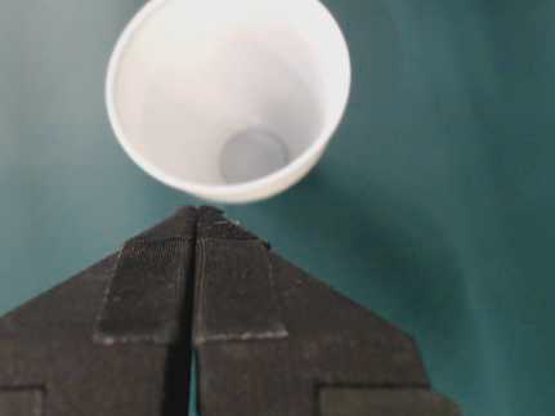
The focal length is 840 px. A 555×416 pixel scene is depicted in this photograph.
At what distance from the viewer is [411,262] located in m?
0.32

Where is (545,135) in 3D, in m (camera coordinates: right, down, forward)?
(0.103, -0.028, 0.331)

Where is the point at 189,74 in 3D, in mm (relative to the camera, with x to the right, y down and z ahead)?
(-33, -50, 311)

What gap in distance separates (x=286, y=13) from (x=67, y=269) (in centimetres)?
13.5

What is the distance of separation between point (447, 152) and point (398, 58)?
4.6cm

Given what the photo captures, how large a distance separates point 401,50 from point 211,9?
0.09 meters

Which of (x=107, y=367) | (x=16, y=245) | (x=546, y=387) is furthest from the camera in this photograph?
(x=16, y=245)

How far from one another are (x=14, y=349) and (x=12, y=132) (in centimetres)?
28.4

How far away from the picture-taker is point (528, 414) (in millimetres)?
300

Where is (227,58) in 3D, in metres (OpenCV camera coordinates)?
(-0.019, -0.056, 0.314)

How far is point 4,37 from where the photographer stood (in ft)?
1.22

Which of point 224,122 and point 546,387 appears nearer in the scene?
point 546,387

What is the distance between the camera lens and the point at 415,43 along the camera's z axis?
1.147 feet

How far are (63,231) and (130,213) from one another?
29 mm

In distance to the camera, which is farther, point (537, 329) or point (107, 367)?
point (537, 329)

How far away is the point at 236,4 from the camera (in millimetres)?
292

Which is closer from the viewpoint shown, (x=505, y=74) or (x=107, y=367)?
(x=107, y=367)

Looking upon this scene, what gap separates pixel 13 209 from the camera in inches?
13.60

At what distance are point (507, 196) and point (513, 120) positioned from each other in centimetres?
3.2

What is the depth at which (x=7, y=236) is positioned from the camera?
34.2 centimetres

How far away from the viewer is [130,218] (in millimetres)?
339

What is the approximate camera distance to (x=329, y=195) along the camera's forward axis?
1.092ft

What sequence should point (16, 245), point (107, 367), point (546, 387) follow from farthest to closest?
1. point (16, 245)
2. point (546, 387)
3. point (107, 367)
